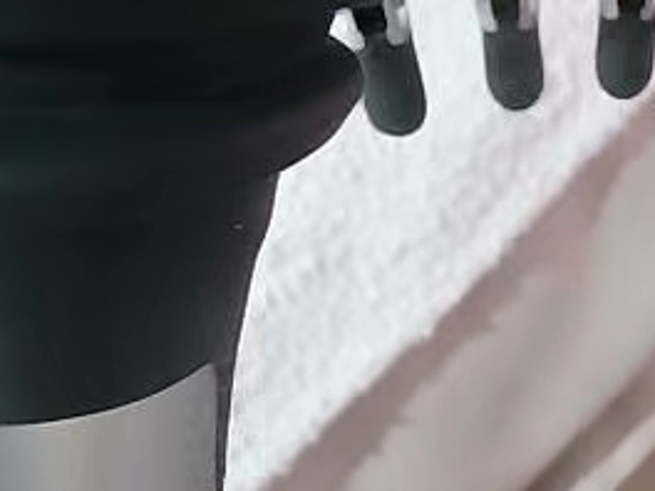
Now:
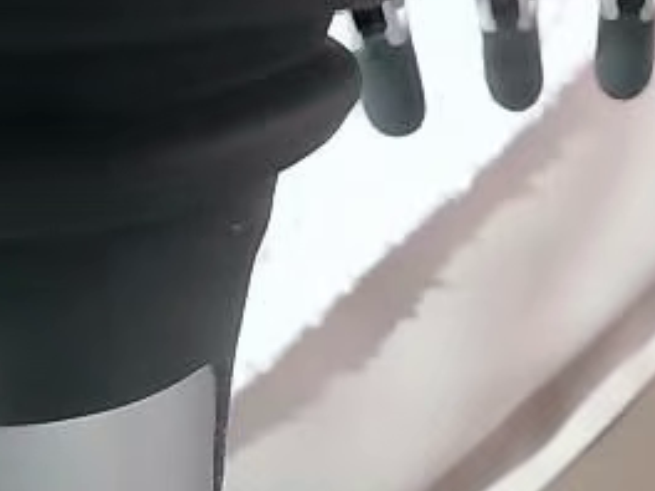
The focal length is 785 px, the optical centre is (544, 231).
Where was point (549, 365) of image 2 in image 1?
[512, 485]
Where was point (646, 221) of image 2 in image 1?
[601, 346]
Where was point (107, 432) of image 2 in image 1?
on the gripper
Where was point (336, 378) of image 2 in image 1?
out of view
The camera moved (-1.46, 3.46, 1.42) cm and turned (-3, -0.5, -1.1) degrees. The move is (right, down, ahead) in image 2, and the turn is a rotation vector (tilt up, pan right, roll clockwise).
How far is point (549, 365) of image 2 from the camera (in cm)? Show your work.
In image 1: (512, 485)
Lens distortion: small
Without the rotation = (512, 485) rotated by (3, 0.5, 1.1) degrees = (515, 440)
Shift in y = 440 - 365 = 75 px
Pixels from centre = 440 - 231 = 209 px
Depth = (focal length * move down - pixels from centre * move ahead) / shift = (785 * 3.46 - 209 * 1.42) / 75 = (2716.1 - 296.78) / 75 = 2419.32 / 75 = 32.3 cm
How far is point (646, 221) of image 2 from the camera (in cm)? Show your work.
In image 1: (601, 346)
Lens distortion: small
Without the rotation = (601, 346) rotated by (3, 0.5, 1.1) degrees = (606, 305)
Shift in y = 305 - 221 = 84 px
Pixels from centre = 305 - 231 = 74 px
Depth = (focal length * move down - pixels from centre * move ahead) / shift = (785 * 3.46 - 74 * 1.42) / 84 = (2716.1 - 105.08) / 84 = 2611.02 / 84 = 31.1 cm
